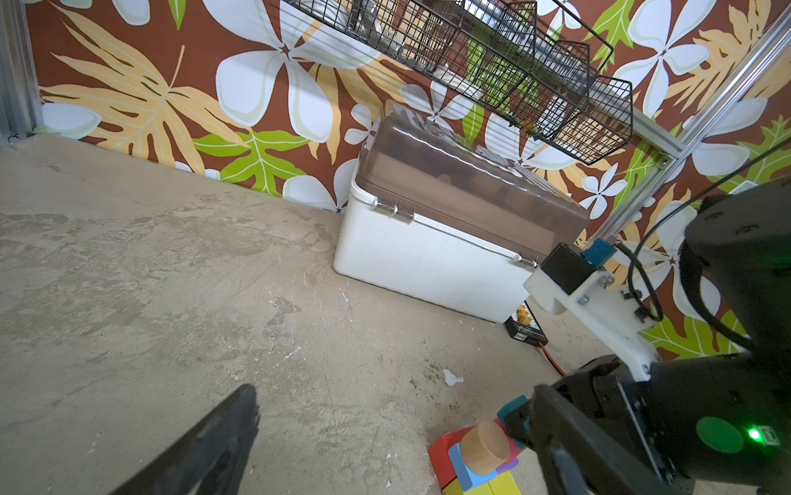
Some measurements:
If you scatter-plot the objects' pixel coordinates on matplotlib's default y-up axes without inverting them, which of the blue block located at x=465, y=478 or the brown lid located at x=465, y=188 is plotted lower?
the brown lid
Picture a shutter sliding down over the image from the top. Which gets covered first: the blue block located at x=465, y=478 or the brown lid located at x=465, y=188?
the brown lid
